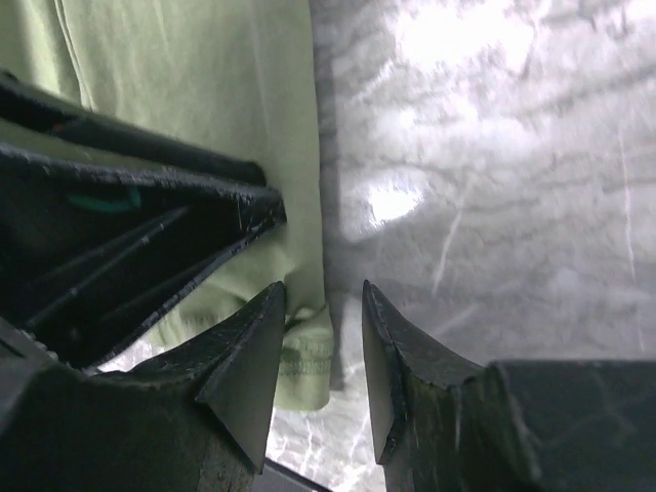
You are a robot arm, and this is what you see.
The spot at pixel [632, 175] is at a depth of 0.098 meters.
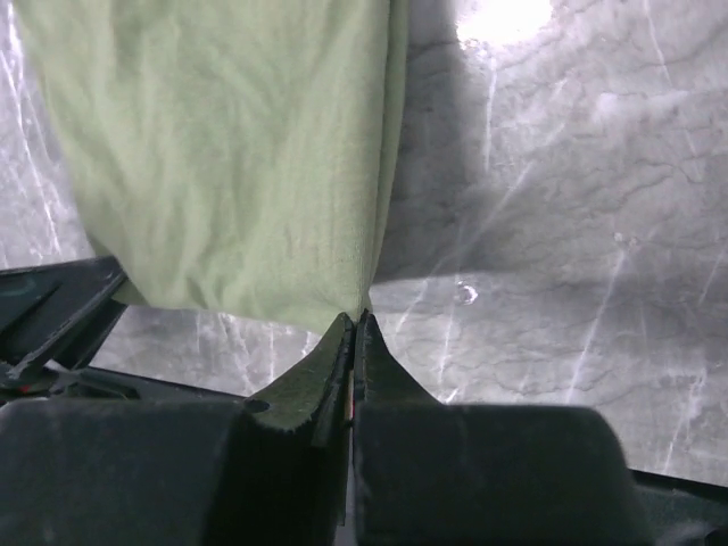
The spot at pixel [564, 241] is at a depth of 0.149 meters.
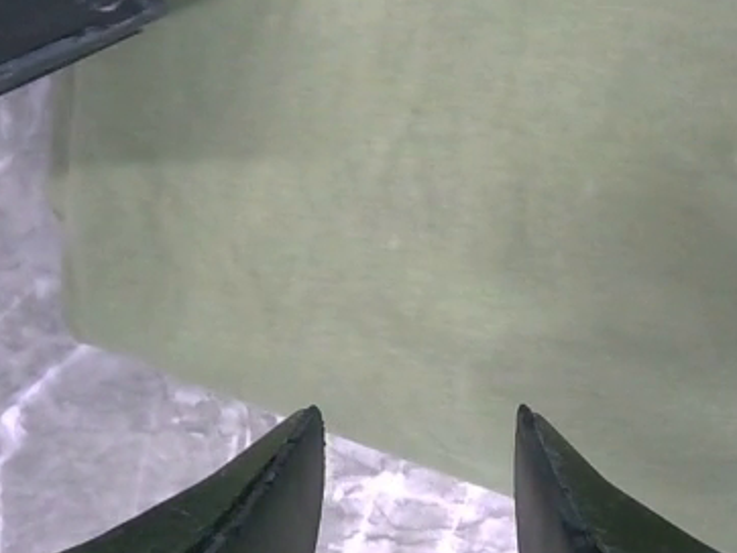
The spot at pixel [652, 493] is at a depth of 0.222 meters.
